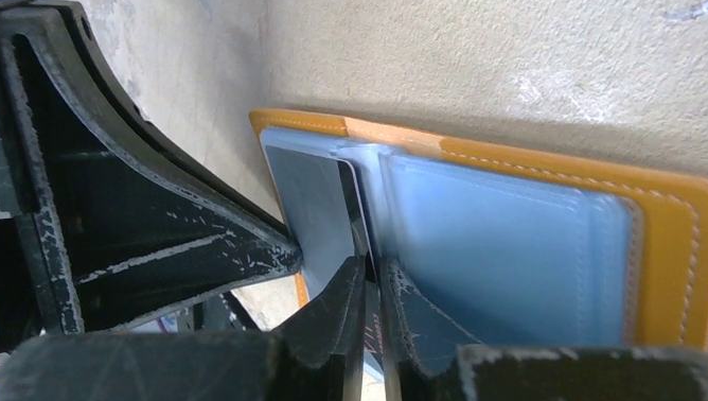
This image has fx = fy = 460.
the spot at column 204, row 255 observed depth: 170 mm
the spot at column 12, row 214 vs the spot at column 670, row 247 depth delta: 41 mm
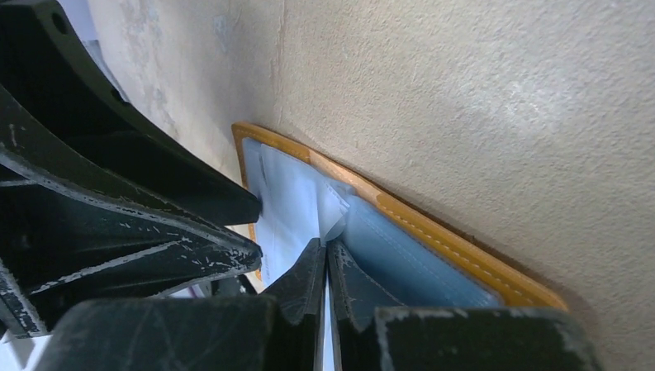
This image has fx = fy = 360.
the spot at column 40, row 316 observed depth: 124 mm
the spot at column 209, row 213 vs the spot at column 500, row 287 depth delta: 83 mm
